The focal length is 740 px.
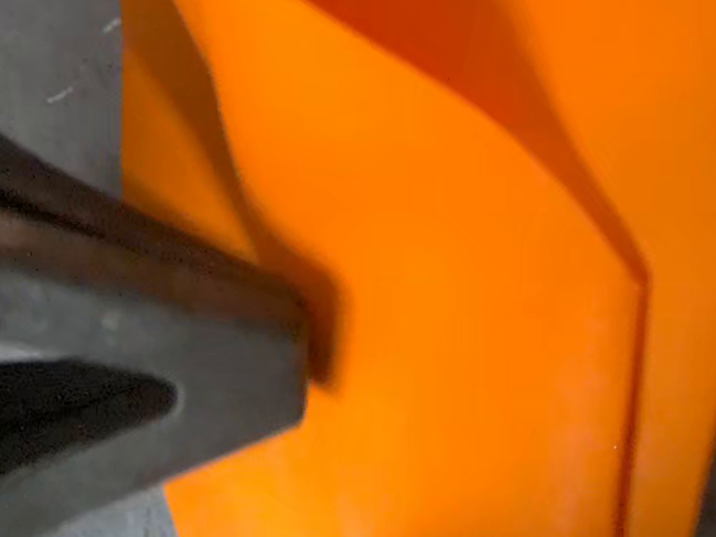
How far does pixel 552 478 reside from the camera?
0.071 m

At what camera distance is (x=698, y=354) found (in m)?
0.060

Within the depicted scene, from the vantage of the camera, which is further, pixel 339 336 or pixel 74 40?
pixel 74 40

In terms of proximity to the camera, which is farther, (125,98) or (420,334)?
(125,98)

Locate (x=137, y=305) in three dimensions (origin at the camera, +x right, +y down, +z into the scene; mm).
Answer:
(-23, 4, 79)

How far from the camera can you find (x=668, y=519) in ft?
0.213

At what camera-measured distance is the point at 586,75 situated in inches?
2.41

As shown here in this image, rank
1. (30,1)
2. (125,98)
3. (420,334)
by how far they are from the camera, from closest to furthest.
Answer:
(420,334) → (125,98) → (30,1)

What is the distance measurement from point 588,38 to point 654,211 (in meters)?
0.014

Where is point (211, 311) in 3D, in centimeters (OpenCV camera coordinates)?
(-1.6, 0.4, 8.2)

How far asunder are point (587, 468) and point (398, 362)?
0.074 feet

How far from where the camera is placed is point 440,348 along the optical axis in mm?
77

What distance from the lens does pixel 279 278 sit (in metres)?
0.093

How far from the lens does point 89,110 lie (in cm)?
12.8

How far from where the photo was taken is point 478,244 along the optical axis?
7.2cm

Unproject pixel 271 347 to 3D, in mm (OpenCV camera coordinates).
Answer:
(-10, 8, 85)

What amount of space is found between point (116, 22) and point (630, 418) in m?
0.094

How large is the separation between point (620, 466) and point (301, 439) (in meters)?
0.045

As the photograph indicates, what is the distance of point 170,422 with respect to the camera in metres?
0.086

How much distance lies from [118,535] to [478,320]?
0.107 meters

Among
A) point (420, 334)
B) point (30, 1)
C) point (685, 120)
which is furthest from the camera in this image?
point (30, 1)

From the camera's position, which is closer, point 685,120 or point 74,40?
point 685,120
